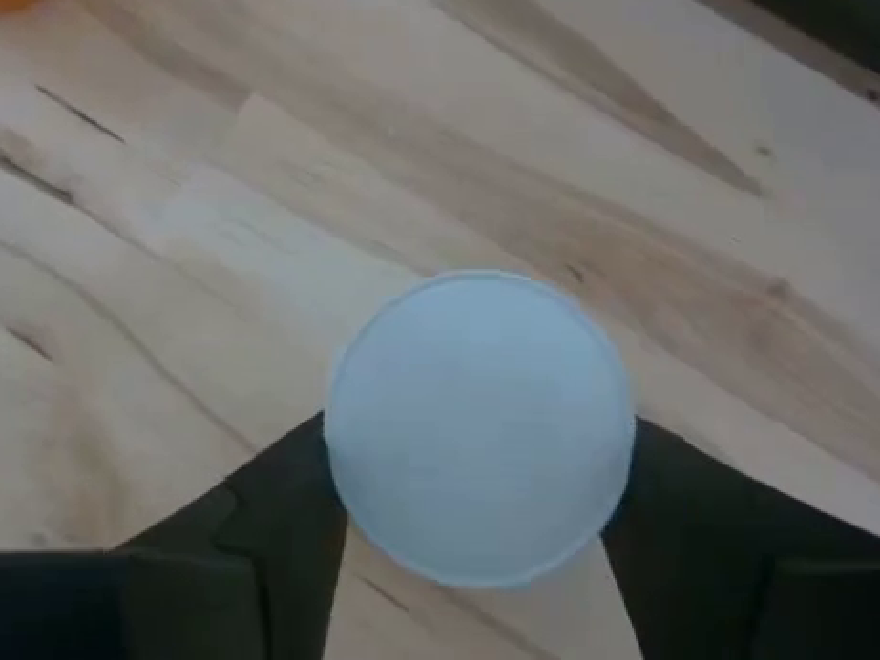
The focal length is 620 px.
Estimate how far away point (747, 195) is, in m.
0.165
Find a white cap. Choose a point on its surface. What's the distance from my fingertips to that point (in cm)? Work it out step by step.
Where the fingertips would meet: pixel (470, 427), depth ~ 10.9 cm
White cap: pixel (478, 412), depth ~ 8.4 cm
Forward = object depth - fingertip depth = 8.4 - 10.9 = -2.5 cm
Right of the fingertips ~ -0.1 cm
Down from the fingertips ~ -0.6 cm
Total distance = sqrt(forward**2 + right**2 + down**2) = sqrt((-2.5)**2 + (-0.1)**2 + (-0.6)**2) = 2.6 cm
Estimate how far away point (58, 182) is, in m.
0.166
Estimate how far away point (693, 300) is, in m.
0.161
